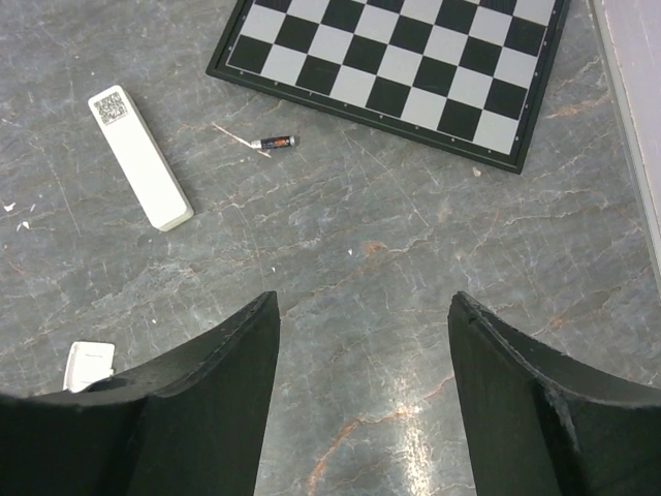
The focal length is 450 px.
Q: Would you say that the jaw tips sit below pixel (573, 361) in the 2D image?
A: no
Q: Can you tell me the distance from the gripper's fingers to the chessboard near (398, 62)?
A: 34.4 centimetres
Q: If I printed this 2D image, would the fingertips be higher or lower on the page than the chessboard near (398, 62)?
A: lower
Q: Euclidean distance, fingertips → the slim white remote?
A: 35.2 centimetres
